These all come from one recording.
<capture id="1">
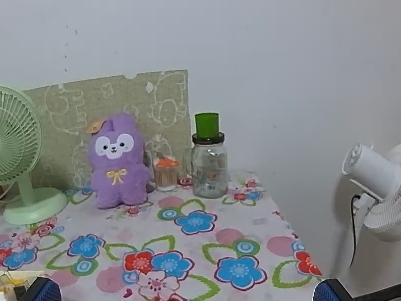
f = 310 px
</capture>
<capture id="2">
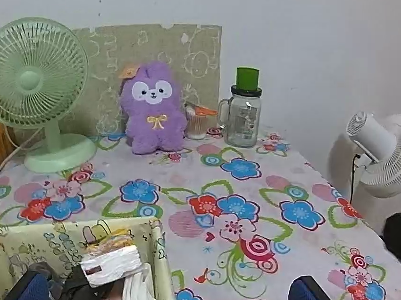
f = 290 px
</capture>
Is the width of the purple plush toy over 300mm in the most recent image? no
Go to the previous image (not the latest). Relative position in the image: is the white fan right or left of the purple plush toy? right
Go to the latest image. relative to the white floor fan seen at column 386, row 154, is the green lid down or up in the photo up
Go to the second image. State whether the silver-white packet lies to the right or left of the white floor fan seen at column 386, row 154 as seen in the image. left
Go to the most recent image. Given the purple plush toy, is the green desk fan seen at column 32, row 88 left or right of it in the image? left
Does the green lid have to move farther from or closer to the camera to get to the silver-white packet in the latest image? closer
